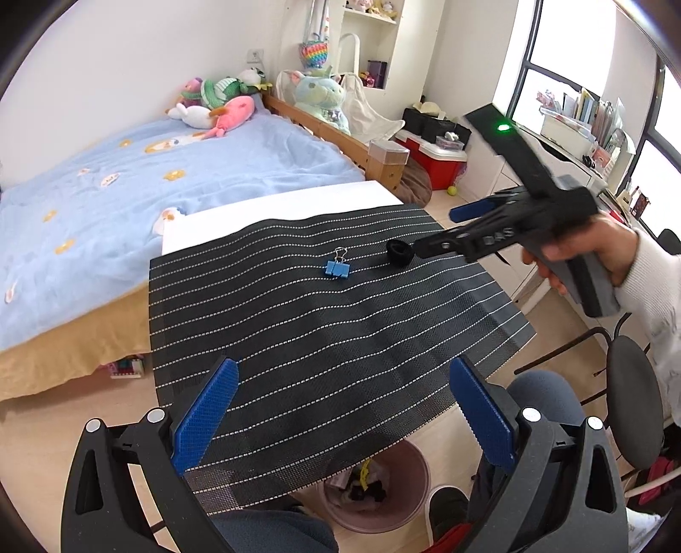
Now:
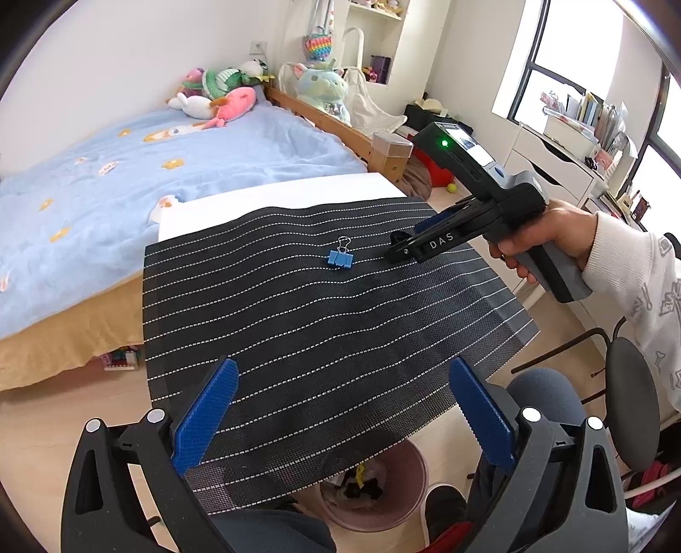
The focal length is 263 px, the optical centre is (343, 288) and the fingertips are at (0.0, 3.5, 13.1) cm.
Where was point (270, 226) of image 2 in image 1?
[270, 238]
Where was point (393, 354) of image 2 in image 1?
[388, 361]
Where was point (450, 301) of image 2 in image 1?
[445, 307]
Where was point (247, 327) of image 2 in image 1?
[249, 337]
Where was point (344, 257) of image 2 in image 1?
[340, 267]
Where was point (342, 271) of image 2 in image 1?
[339, 281]
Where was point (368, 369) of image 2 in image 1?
[364, 375]
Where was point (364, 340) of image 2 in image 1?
[360, 347]
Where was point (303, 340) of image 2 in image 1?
[302, 348]
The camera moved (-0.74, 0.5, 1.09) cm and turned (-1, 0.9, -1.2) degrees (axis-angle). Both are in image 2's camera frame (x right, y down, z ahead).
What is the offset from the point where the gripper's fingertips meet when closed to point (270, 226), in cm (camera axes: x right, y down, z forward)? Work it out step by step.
Match in image 1: (270, 238)
Lens distortion: small
Without the rotation = (270, 238) rotated by (1, -0.9, 1.2) degrees = (266, 231)
Disparity in y = 231 - 226 = 5 px, too small to triangulate
Depth by eye ≈ 30.2 cm
Right of the camera ≈ -8.8 cm
Down from the camera ≈ -7.4 cm
Offset = (right, down, depth) - fingertips = (-8.8, -7.4, 30.2) - (0.0, 3.5, 13.1) = (-8.8, -10.9, 17.1) cm
Would the fingertips close on that exact spot? no
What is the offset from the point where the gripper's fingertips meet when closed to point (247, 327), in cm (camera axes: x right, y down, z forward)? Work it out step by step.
Match in image 1: (249, 337)
Lens distortion: small
Without the rotation = (249, 337) rotated by (1, -0.9, 1.2) degrees = (244, 331)
Disparity in y = 331 - 327 = 4 px, too small to triangulate
Depth by eye ≈ 21.9 cm
Right of the camera ≈ -8.5 cm
Down from the camera ≈ 3.5 cm
Offset = (right, down, depth) - fingertips = (-8.5, 3.5, 21.9) - (0.0, 3.5, 13.1) = (-8.5, 0.0, 8.8) cm
Would the fingertips close on that exact spot? no
